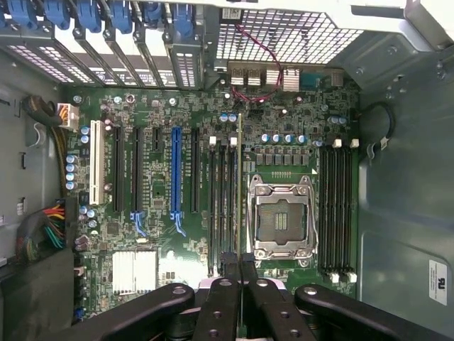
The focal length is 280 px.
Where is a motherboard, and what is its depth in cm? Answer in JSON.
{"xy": [183, 177], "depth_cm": 30.5}
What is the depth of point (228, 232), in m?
0.307
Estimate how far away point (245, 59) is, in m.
0.271
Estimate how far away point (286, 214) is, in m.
0.312
